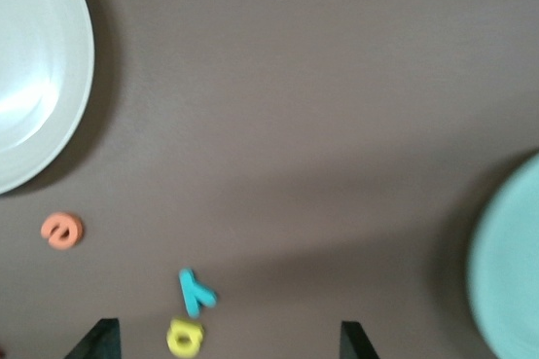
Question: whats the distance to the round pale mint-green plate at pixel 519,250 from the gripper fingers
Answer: The straight-line distance between the gripper tips and the round pale mint-green plate at pixel 519,250 is 23.9 cm.

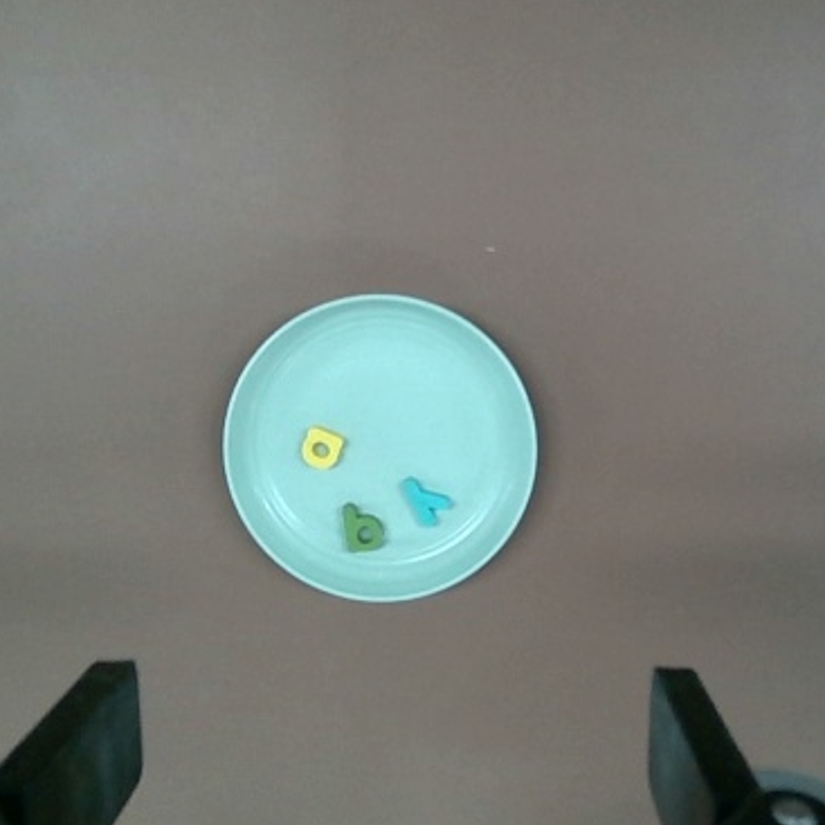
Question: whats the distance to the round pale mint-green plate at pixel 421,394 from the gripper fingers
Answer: The straight-line distance between the gripper tips and the round pale mint-green plate at pixel 421,394 is 40.6 cm.

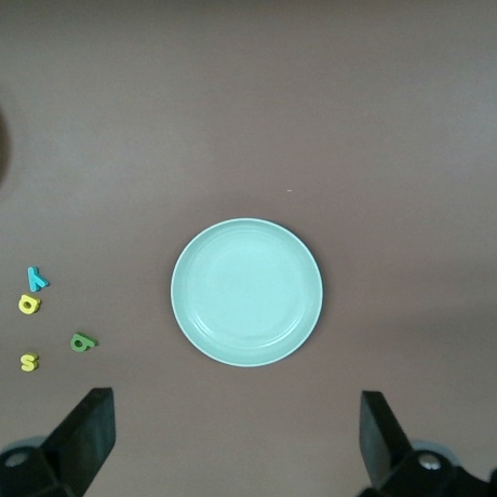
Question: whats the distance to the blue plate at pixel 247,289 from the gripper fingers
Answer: The straight-line distance between the gripper tips and the blue plate at pixel 247,289 is 40.4 cm.

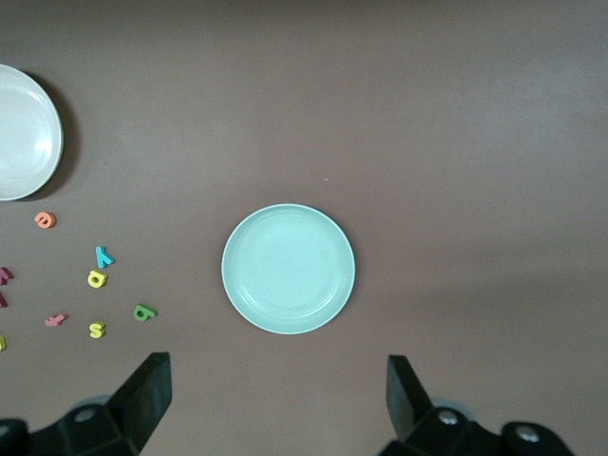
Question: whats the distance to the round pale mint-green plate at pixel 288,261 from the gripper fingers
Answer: The straight-line distance between the gripper tips and the round pale mint-green plate at pixel 288,261 is 40.4 cm.

